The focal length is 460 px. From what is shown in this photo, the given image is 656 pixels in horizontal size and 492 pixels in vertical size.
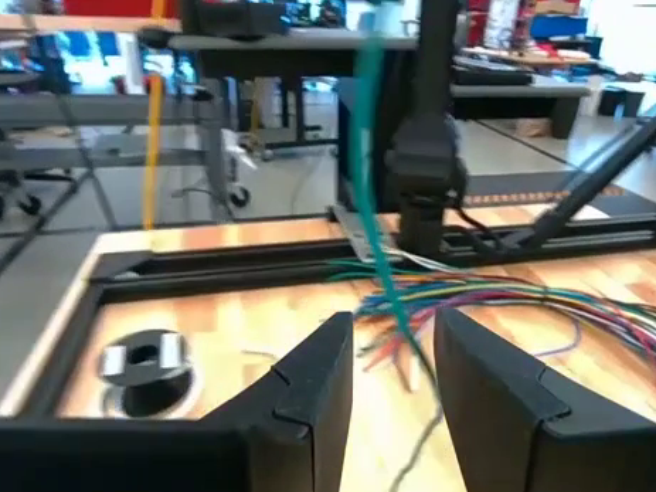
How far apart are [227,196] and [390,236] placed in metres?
1.572

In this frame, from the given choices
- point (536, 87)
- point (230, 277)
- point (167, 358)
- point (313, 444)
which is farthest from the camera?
point (536, 87)

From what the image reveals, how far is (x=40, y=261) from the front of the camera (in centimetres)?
211.9

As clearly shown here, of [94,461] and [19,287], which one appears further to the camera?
[19,287]

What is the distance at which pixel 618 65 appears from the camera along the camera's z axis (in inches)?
175.13

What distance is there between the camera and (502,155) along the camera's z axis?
3587 millimetres

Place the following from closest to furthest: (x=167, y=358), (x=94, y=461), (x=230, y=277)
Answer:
1. (x=94, y=461)
2. (x=167, y=358)
3. (x=230, y=277)

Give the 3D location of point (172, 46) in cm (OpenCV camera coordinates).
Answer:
(-25.5, -32.8, 77.2)

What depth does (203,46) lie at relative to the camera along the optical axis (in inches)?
29.90

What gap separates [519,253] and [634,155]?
179mm

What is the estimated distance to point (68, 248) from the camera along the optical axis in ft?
7.329

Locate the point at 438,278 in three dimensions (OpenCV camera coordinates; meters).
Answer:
(0.125, 0.037, 0.510)

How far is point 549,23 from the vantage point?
4.413 meters

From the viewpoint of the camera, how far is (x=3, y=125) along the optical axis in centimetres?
186.6

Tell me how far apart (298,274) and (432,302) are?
0.503 feet

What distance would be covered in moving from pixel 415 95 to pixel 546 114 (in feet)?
1.829

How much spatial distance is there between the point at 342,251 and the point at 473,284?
0.164 meters

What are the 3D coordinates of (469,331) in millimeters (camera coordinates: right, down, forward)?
(28, 17, 89)

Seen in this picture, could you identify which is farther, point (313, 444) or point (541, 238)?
point (541, 238)

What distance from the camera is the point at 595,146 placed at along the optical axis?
3822mm

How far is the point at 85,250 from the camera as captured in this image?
2220 millimetres

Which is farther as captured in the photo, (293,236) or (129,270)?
(293,236)

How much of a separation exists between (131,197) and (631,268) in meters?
2.724
